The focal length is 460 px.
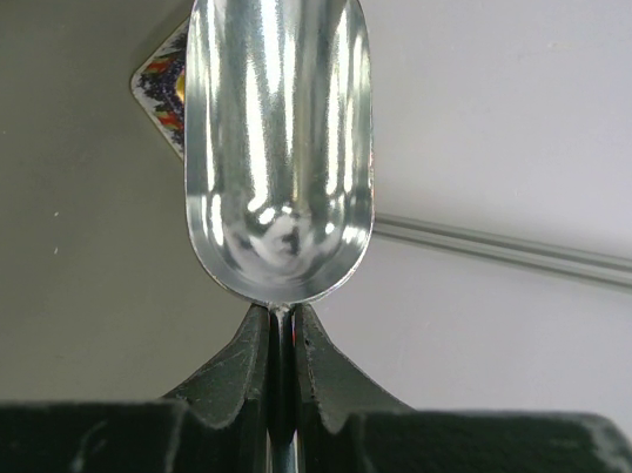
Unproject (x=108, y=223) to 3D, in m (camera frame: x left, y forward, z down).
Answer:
(0.175, 0.381, -0.011)

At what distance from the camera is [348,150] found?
0.397ft

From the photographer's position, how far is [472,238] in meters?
0.688

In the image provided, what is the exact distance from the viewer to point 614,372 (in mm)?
519

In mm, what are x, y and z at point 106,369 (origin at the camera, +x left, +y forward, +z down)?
(190, 404, 120)

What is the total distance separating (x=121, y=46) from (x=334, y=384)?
0.368 metres

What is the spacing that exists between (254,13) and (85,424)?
104 mm

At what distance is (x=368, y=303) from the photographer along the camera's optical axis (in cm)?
67.8

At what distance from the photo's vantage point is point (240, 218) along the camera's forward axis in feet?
0.394

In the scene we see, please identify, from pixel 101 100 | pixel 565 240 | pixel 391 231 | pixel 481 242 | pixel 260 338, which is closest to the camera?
pixel 260 338

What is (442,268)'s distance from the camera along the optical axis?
2.243 ft

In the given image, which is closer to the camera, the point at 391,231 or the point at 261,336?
the point at 261,336

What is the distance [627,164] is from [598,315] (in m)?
0.187

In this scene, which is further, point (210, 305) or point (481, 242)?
point (481, 242)

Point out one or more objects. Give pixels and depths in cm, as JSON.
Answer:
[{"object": "metal scoop", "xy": [277, 141], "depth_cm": 11.7}]

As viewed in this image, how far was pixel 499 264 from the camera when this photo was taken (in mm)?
660

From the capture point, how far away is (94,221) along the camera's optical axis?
371 mm

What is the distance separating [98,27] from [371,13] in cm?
30.1
